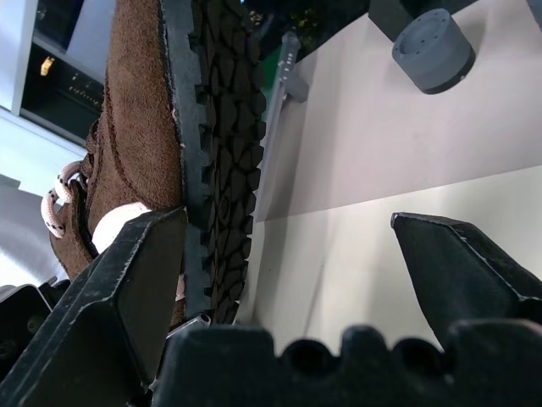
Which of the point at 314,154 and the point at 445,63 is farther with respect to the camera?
the point at 314,154

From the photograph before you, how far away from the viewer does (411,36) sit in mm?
359

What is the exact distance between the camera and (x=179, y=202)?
11.4cm

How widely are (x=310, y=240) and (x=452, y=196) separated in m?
0.159

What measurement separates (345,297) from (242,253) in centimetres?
17.8

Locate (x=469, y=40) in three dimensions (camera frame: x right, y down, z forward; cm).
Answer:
(21.9, -17.4, 35.6)

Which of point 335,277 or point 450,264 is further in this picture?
point 335,277

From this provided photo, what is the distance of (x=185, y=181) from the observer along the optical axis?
11.3 centimetres

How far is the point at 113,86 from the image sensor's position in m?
0.112

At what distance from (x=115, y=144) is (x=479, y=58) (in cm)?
37.1

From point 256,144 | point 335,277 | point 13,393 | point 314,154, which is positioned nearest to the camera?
point 13,393

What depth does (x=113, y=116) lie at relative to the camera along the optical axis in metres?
0.115

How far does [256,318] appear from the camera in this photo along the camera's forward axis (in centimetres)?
39.4

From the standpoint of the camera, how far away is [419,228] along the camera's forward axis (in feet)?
0.294

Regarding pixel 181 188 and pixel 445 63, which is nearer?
pixel 181 188

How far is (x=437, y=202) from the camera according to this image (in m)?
0.281

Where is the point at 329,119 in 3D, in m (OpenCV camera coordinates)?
(0.095, -0.124, 0.497)

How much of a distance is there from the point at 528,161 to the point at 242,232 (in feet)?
0.760

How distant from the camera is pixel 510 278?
2.44 inches

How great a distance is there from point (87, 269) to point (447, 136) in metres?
0.344

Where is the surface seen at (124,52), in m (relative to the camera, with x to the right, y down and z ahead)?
(-0.046, -0.048, 0.107)

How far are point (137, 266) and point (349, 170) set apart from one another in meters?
0.370

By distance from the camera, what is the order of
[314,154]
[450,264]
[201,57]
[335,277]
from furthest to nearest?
[314,154]
[335,277]
[201,57]
[450,264]
